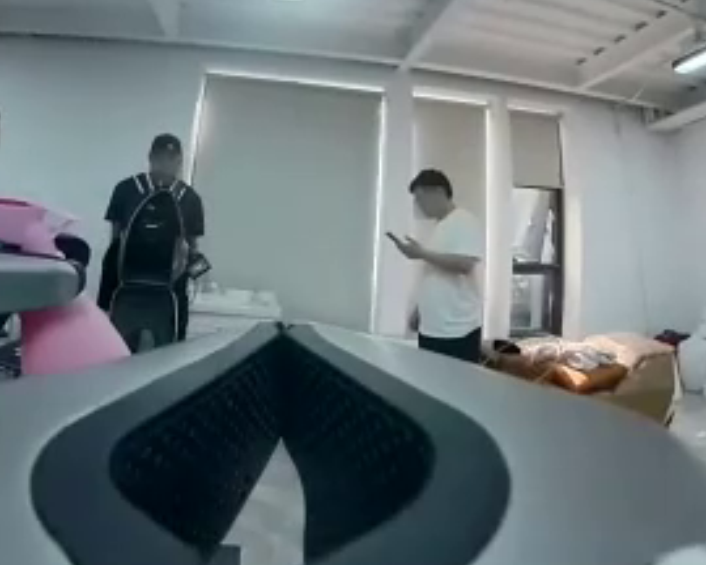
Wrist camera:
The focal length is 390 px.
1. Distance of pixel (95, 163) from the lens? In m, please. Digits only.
2.54
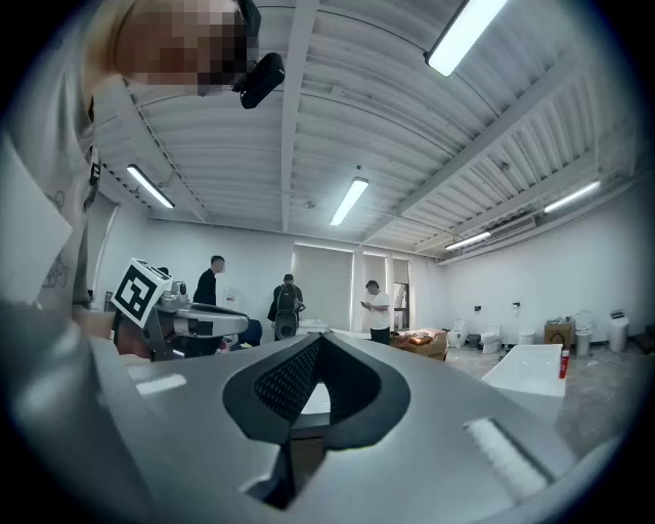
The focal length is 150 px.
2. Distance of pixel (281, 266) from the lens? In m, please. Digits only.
3.39
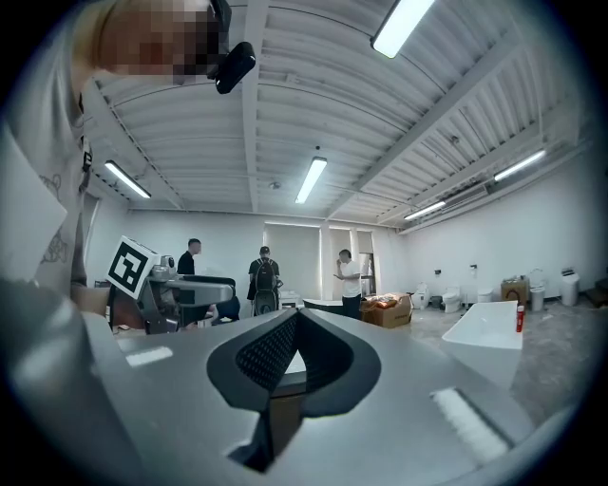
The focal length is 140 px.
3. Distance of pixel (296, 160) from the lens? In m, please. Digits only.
2.01
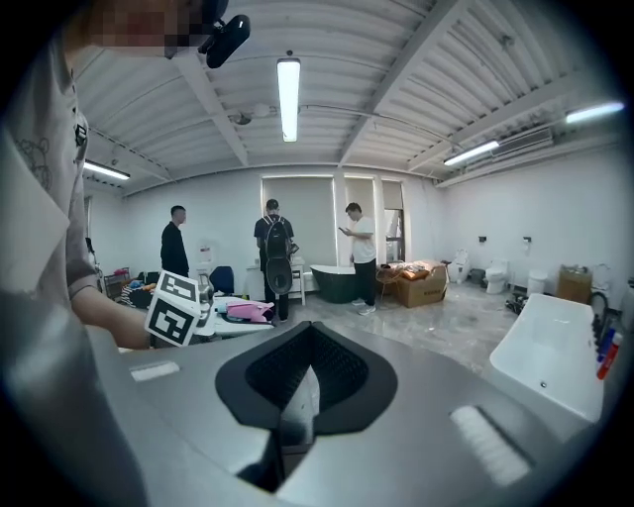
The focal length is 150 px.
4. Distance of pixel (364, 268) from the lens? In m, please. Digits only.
2.14
